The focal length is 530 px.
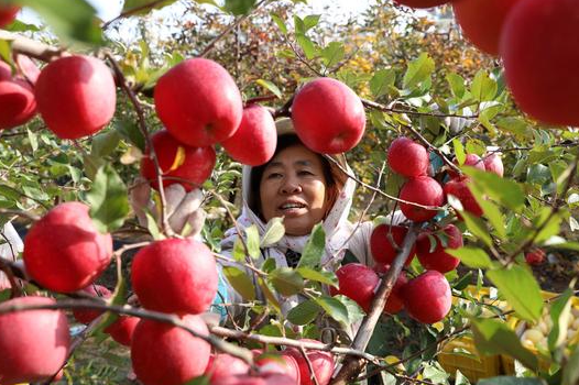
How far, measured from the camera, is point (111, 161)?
1.99 feet

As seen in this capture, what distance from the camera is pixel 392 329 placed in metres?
3.07

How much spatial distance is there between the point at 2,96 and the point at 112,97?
4.3 inches

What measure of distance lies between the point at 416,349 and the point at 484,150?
1.87m

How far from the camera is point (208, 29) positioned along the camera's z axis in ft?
13.3

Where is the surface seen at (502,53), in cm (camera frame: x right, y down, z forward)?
(15, -10, 36)

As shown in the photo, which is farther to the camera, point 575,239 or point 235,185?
point 575,239

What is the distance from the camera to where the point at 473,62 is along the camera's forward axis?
4253 mm

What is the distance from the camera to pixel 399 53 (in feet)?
14.6

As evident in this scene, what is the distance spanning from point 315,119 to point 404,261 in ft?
1.73

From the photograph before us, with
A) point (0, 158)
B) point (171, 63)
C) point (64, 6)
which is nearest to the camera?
point (64, 6)

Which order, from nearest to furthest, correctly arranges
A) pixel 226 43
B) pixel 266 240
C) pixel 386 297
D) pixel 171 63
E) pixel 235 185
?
pixel 171 63
pixel 266 240
pixel 386 297
pixel 235 185
pixel 226 43

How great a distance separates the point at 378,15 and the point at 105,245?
4.17 m

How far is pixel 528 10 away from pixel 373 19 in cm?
423

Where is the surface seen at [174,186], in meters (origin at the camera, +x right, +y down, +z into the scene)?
(-0.13, -0.01, 0.59)

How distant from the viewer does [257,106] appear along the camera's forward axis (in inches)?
26.1

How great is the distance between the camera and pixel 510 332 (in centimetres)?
44

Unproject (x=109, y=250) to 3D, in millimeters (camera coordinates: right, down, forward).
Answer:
(-174, 56, 515)

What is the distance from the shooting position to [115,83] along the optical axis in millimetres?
570

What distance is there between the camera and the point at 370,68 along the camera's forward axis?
4.14 meters

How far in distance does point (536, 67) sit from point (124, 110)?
13.4ft

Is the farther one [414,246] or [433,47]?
[433,47]
